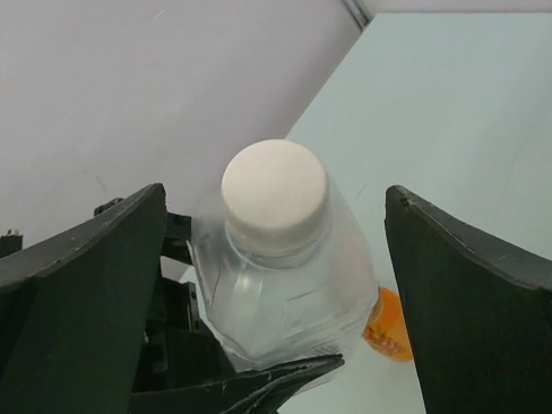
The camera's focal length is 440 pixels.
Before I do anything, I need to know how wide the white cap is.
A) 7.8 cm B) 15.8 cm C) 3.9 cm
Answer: C
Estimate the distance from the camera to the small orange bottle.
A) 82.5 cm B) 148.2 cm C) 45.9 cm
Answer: C
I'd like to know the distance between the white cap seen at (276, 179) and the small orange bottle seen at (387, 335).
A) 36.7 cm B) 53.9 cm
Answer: A
